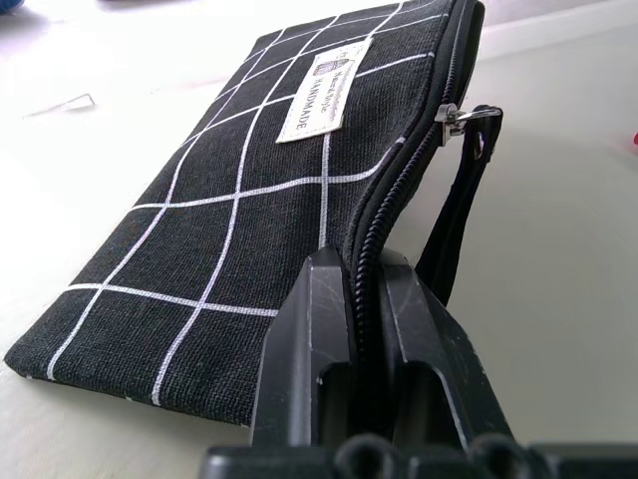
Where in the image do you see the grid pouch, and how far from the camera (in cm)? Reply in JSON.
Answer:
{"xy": [249, 190], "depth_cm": 13.5}

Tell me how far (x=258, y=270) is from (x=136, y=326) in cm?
4.1

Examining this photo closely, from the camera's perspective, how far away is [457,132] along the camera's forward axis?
109 mm

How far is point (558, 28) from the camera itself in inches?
12.98

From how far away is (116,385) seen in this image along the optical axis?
0.11m

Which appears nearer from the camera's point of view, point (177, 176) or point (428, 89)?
point (428, 89)

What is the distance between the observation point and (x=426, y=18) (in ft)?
0.48

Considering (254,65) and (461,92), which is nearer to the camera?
(461,92)

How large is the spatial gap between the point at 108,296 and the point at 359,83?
11.2 centimetres

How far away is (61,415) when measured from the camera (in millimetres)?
116

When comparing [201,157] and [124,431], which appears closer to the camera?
[124,431]

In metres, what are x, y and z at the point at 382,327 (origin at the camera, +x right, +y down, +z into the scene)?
(0.011, 0.015, 0.067)

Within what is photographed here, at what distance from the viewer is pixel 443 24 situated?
13.5 cm

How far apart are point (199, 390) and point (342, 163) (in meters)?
0.07

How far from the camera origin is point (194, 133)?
196 millimetres

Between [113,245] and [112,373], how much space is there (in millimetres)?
58

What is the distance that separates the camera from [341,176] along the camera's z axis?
11.6cm

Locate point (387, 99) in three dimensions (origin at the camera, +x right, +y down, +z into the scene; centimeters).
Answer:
(2.1, -4.4, 12.2)
